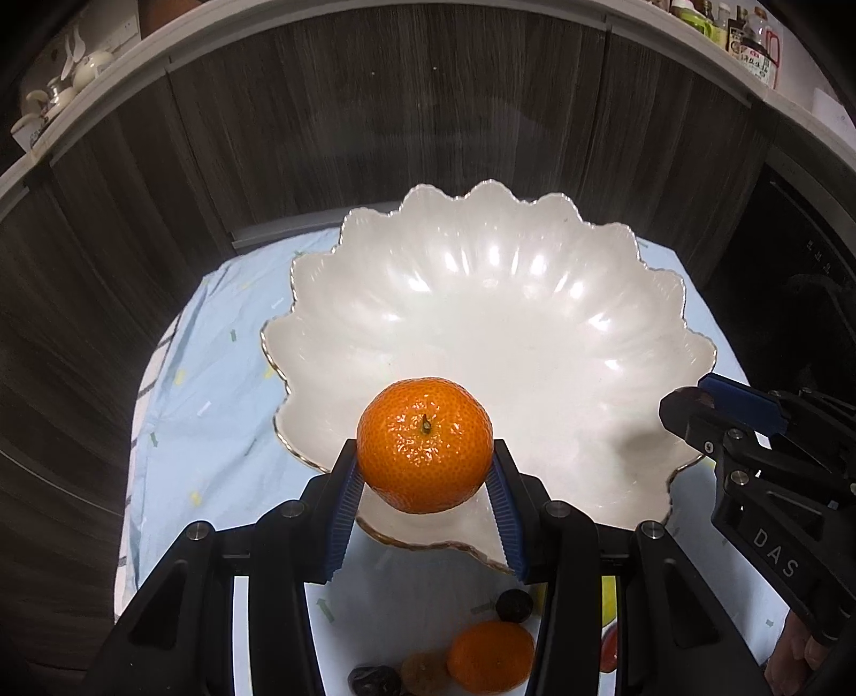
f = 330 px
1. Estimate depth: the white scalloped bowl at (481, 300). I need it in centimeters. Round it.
About 27 cm.
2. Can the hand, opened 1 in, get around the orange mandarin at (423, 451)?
No.
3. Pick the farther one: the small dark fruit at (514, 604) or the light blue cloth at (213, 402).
The light blue cloth.
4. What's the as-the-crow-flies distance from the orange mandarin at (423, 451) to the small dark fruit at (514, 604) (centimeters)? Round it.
About 12 cm.
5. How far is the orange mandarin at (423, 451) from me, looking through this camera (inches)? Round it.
About 4 in.
